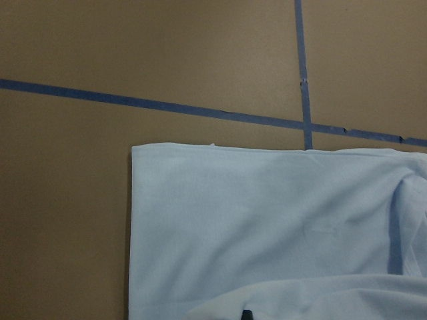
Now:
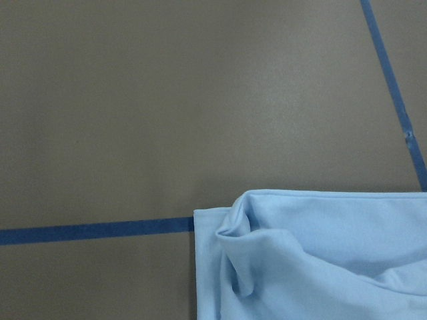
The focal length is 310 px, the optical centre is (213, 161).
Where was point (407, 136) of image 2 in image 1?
[301, 81]
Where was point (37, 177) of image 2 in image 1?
[44, 52]
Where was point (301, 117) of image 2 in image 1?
[231, 54]
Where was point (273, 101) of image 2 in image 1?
[214, 39]
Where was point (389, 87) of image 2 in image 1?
[298, 49]
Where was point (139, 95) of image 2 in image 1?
[122, 16]
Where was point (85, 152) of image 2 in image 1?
[79, 44]
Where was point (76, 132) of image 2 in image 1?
[75, 30]
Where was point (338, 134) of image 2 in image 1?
[254, 69]
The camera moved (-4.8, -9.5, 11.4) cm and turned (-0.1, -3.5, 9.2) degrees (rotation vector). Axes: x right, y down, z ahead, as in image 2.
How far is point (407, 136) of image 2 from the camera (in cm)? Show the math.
Match in image 1: (301, 81)
Lens distortion: small
Corrected for the turn = (301, 81) rotated by (0.1, 3.5, -9.2) degrees = (307, 64)
Shift in x = 307 - 407 = -100 px
Pixels from centre = 307 - 213 = 94 px
Depth = (focal length * move right - pixels from centre * move ahead) / shift = (310 * (-4.8) - 94 * 11.4) / (-100) = (-1488 - 1071.6) / (-100) = -2559.6 / (-100) = 25.6 cm
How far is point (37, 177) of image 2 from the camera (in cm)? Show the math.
Match in image 1: (44, 52)
Lens distortion: small
Corrected for the turn = (44, 52) rotated by (0.1, 3.5, -9.2) degrees = (53, 81)
Shift in y = 81 - 177 = -96 px
Pixels from centre = 81 - 161 = -80 px
Depth = (focal length * move down - pixels from centre * move ahead) / shift = (310 * (-9.5) - (-80) * 11.4) / (-96) = (-2945 - (-912)) / (-96) = -2033 / (-96) = 21.2 cm
